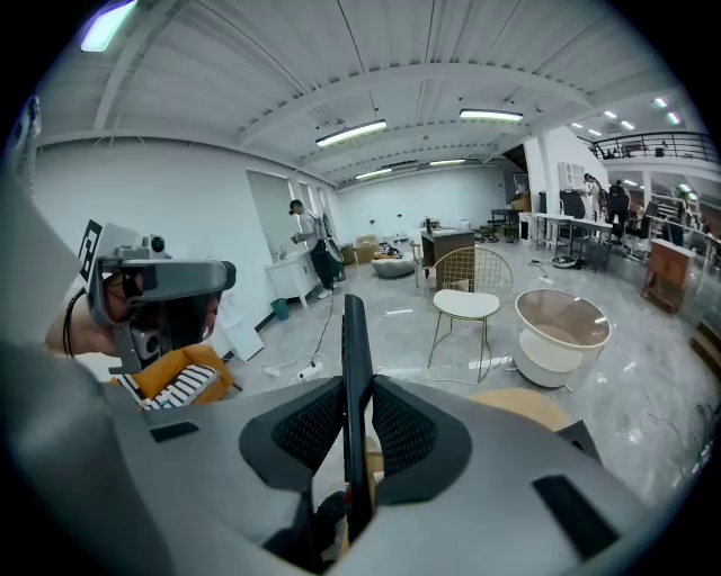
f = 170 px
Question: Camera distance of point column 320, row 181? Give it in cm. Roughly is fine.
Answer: 455cm.

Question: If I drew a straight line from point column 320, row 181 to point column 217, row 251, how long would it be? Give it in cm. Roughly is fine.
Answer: 405cm.

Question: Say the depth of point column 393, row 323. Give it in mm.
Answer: 1756mm.

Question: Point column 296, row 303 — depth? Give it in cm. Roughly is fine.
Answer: 288cm.

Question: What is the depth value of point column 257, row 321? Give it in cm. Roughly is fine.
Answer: 219cm.

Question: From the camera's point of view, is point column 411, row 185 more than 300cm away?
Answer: Yes.

